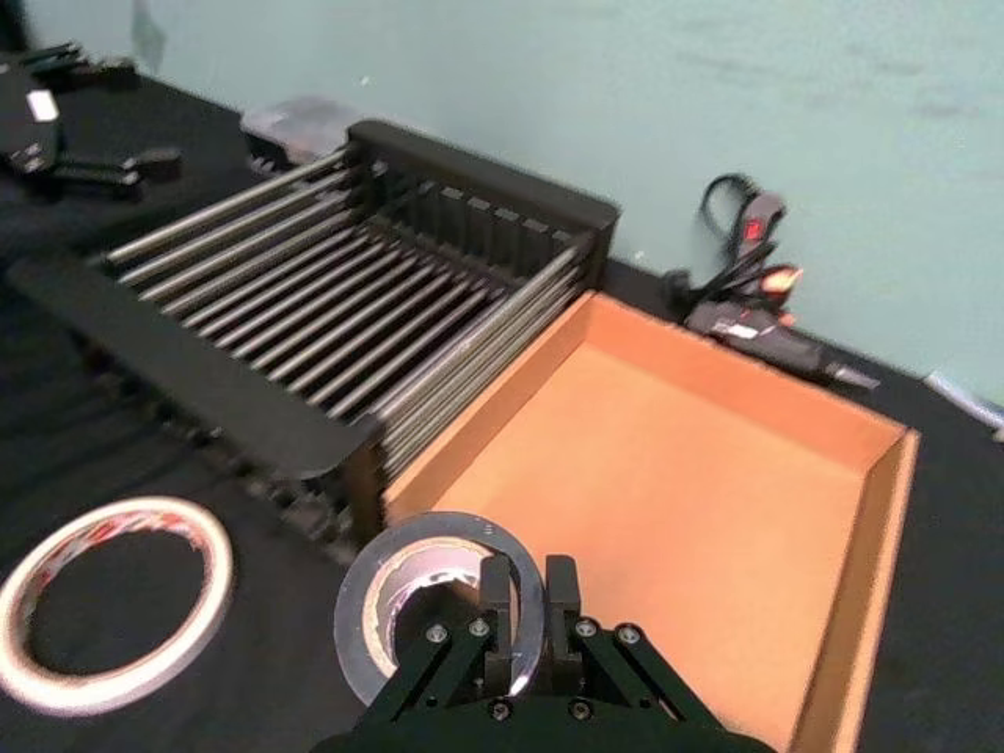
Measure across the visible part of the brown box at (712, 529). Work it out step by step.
Physical size ≈ 20.3 cm
Opposite edges: (461, 415), (884, 607)
Size in pixels = √((884 − 461)² + (607 − 415)²) = 465 px
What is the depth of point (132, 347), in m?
0.265
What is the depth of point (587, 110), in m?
0.454
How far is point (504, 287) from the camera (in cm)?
44.1
